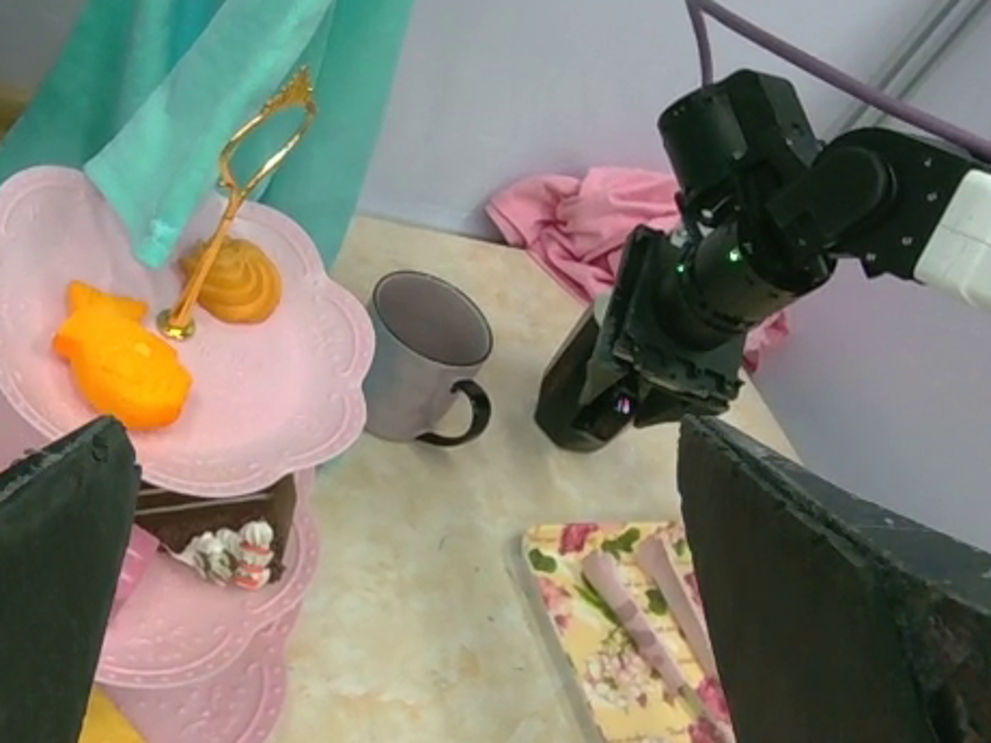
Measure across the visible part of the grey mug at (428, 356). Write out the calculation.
Real span ≈ 11.6 cm
Endpoints: (426, 442), (431, 276)
Span in the image = sqrt((431 - 426)^2 + (442 - 276)^2) = 166 px
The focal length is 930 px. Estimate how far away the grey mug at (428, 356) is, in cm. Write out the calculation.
Distance = focal length * real span / span in the image = 930 * 11.6 / 166 = 65.0 cm
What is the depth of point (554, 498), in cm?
68.0
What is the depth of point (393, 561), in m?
0.576
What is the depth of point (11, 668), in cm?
10.2
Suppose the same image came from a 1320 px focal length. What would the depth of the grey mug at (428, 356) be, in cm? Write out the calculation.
Distance = focal length * real span / span in the image = 1320 * 11.6 / 166 = 92.2 cm
